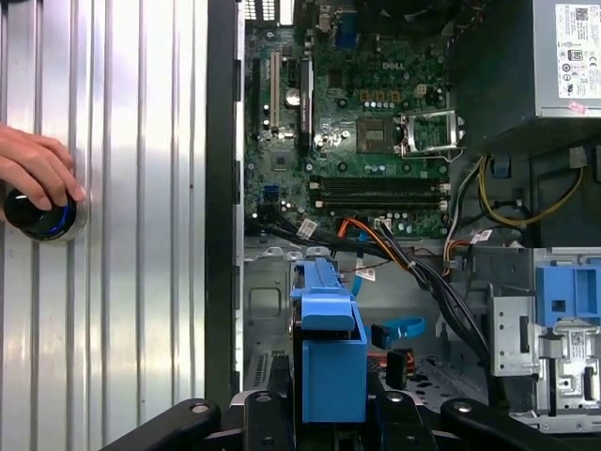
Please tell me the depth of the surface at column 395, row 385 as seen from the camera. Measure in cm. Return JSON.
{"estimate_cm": 25.9}
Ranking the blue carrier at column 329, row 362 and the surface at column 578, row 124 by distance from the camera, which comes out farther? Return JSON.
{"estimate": "surface at column 578, row 124"}
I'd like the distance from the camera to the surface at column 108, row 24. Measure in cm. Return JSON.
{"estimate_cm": 44.3}
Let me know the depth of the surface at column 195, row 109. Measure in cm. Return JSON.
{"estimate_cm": 44.5}
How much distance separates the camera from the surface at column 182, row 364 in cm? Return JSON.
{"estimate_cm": 43.2}
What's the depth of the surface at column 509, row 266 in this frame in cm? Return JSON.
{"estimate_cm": 32.0}
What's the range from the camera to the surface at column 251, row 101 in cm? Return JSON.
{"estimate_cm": 42.5}
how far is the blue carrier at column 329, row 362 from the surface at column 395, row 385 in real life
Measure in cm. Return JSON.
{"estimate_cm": 17.0}
